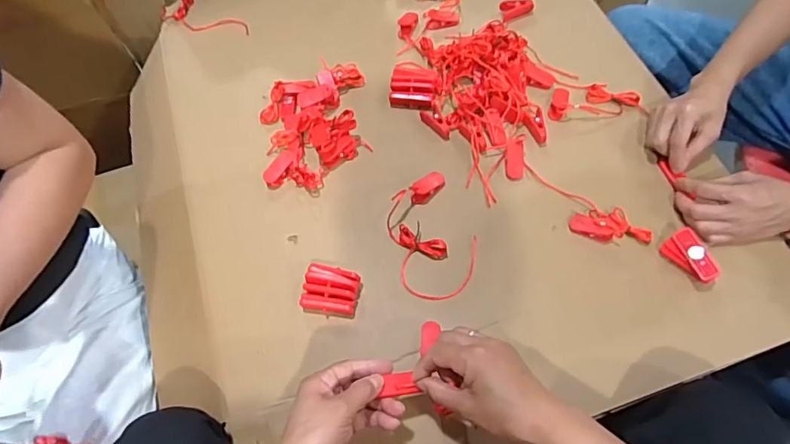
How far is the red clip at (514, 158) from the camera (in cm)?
61.2
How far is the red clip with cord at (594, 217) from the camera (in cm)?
57.9
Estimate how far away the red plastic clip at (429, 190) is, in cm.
59.9
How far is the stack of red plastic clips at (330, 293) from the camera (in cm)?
54.8
